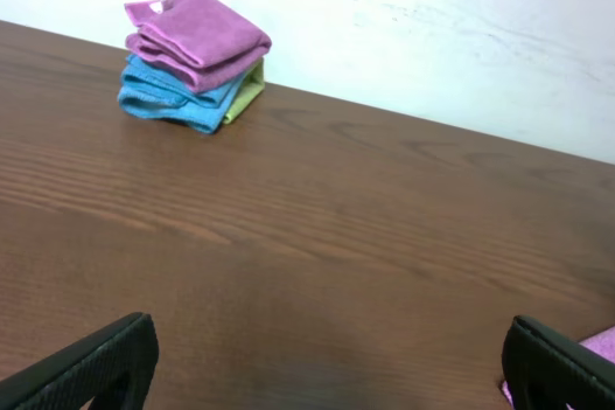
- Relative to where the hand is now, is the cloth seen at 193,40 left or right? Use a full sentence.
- To reach the cloth seen at 193,40, the hand has to go left.
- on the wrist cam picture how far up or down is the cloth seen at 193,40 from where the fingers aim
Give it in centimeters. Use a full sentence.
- The up/down offset of the cloth seen at 193,40 from the tool axis, in the gripper's own frame, is 4.8 cm up.
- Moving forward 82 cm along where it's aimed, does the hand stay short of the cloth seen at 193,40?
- no
